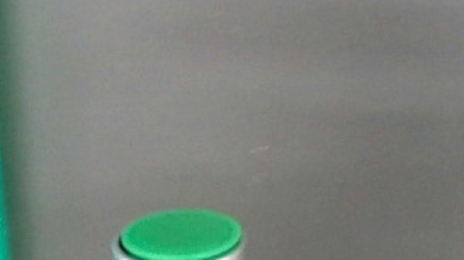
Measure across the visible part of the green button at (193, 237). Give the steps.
True size ≈ 2.4 cm
Edges: (121, 237), (240, 237)
Size in pixels = 240 − 121 = 119 px
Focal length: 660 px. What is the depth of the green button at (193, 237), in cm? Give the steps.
Depth = focal length × true size ÷ size in pixels = 660 × 2.4 ÷ 119 = 13.3 cm
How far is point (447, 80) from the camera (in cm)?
36.9
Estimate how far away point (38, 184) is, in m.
0.390
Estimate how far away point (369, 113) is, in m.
0.376
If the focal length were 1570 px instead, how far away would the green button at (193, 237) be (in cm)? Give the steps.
Depth = focal length × true size ÷ size in pixels = 1570 × 2.4 ÷ 119 = 31.7 cm
